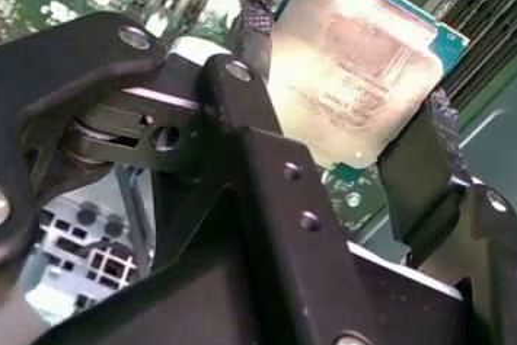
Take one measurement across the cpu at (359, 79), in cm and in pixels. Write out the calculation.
Real size ≈ 4.3 cm
Endpoints: (273, 25), (413, 114)
Size in pixels = √((413 - 273)² + (114 - 25)²) = 166 px
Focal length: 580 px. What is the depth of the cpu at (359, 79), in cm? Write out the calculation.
Depth = focal length · real size / size in pixels = 580 · 4.3 / 166 = 15.0 cm
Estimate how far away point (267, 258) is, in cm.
7.2
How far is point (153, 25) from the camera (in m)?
0.235
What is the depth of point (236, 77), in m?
0.110
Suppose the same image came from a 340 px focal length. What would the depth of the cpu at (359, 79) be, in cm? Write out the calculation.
Depth = focal length · real size / size in pixels = 340 · 4.3 / 166 = 8.8 cm
